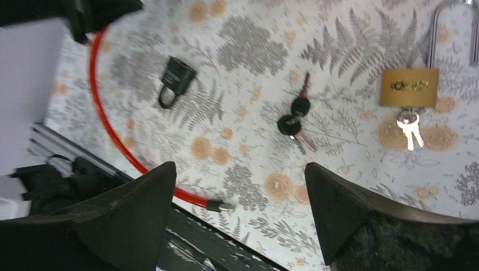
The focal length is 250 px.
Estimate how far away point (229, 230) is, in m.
0.395
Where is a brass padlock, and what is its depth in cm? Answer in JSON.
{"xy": [409, 86], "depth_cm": 28.4}
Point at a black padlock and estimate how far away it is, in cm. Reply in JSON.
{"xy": [178, 75], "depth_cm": 40.9}
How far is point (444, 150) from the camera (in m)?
0.281
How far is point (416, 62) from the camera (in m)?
0.293
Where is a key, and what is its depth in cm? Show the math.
Location: (290, 130)
Edge pixels: (281, 117), (314, 151)
Size in pixels = sqrt((314 - 281)^2 + (151 - 117)^2) = 47 px
Actual size ≈ 6.6 cm
Distance = focal length * actual size / size in pixels = 250 * 6.6 / 47 = 35.1 cm
